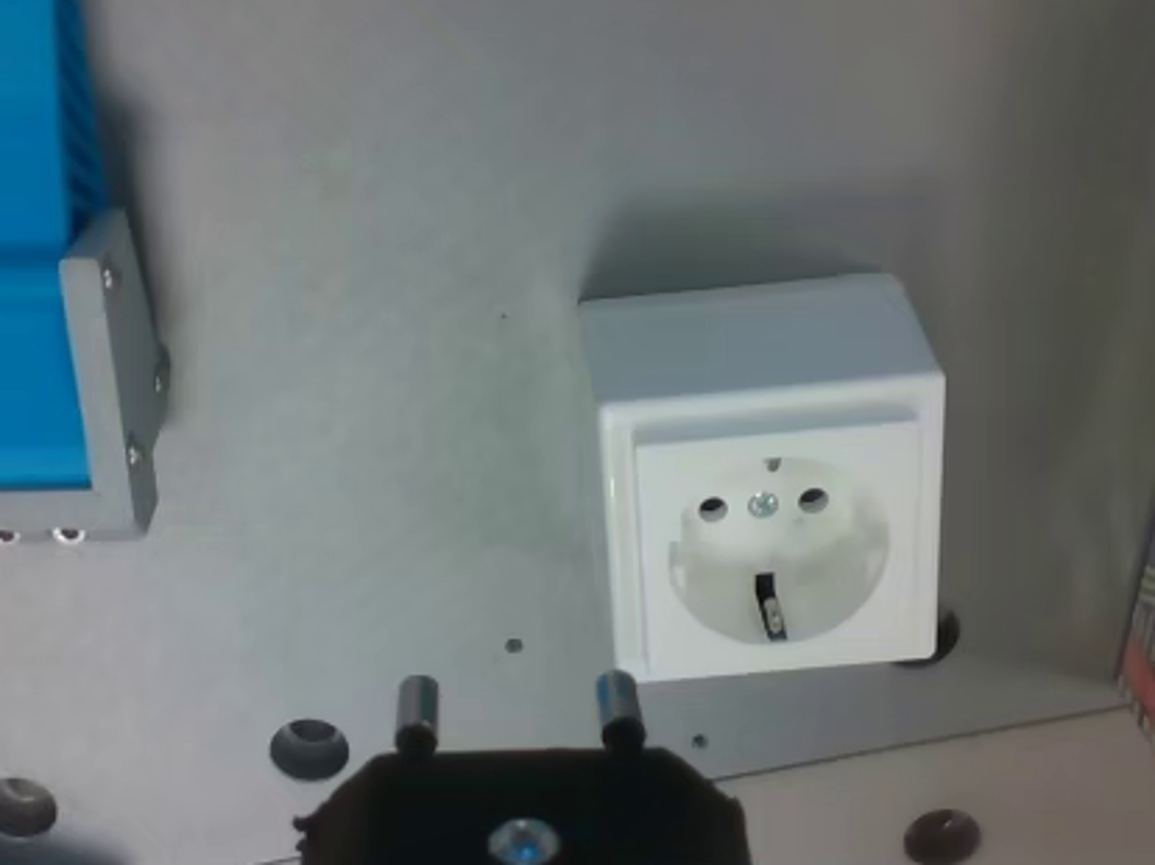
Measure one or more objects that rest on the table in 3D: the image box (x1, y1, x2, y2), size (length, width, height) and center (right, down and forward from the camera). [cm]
white power socket: [580, 273, 943, 681], [6.1, 6.0, 5.0], [3.4, 0.7, 33.0] cm

